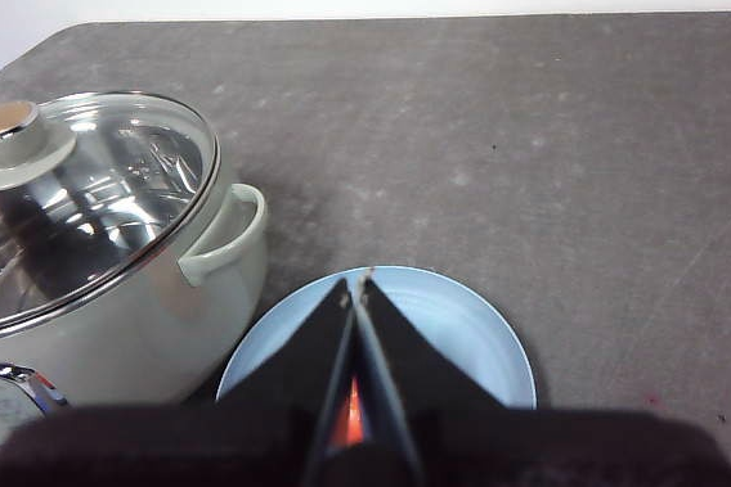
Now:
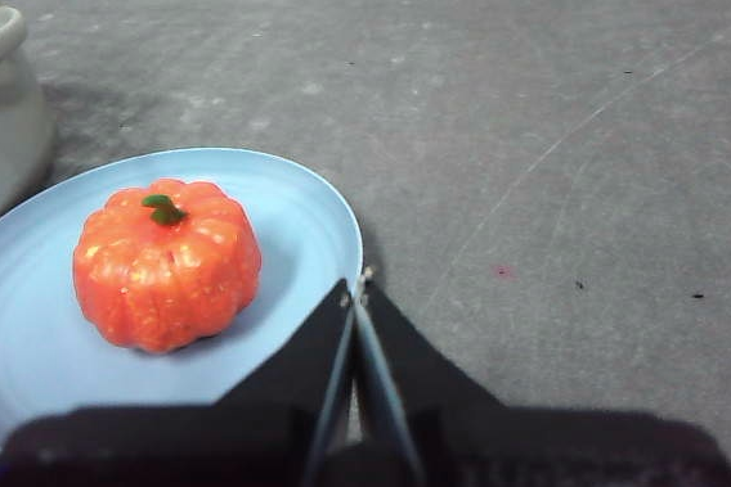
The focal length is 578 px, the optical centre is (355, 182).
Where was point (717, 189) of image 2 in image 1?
out of view
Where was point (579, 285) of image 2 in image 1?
[722, 419]
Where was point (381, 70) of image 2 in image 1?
[523, 155]
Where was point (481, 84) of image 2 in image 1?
[622, 175]
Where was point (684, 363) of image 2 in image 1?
out of view
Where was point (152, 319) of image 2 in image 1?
hidden
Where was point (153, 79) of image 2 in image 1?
[322, 166]
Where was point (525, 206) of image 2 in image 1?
[671, 328]
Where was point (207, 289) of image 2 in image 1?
hidden
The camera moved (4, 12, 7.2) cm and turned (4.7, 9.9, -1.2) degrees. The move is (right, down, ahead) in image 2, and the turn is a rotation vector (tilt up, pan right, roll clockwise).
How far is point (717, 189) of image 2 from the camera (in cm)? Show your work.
Match in image 1: out of view, so can't triangulate
Estimated depth ≈ 33.9 cm
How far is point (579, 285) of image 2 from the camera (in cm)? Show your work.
Match in image 1: (722, 419)
Lens distortion: small
Without the rotation = (722, 419) rotated by (-4.7, -9.9, 1.2) degrees = (600, 459)
Shift in y = 459 - 285 = 174 px
Pixels from centre = 459 - 182 = 277 px
Depth = (focal length × move down - pixels from centre × move ahead) / shift = (578 × 12 - 277 × 7.2) / 174 = (6936 - 1994.4) / 174 = 4941.6 / 174 = 28.4 cm
